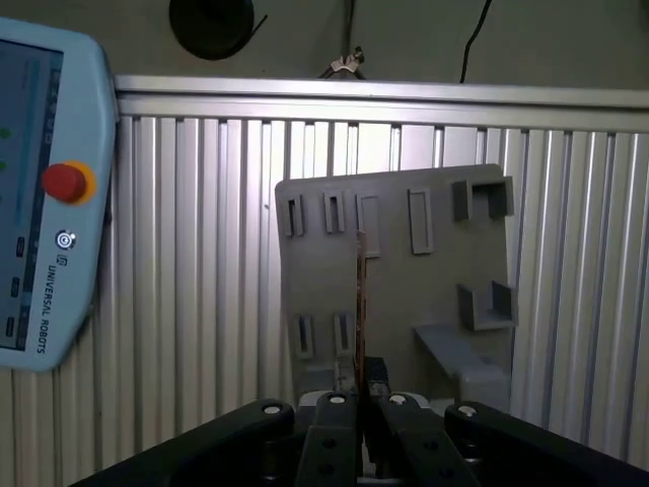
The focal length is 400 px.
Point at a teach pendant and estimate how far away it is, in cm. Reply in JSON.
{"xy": [46, 203], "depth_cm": 33.6}
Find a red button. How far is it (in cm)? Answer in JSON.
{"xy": [66, 184], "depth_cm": 31.8}
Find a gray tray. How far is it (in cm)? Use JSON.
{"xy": [405, 274], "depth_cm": 36.7}
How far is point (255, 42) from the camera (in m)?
1.13
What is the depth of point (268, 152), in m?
0.37
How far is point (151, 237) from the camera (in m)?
0.37
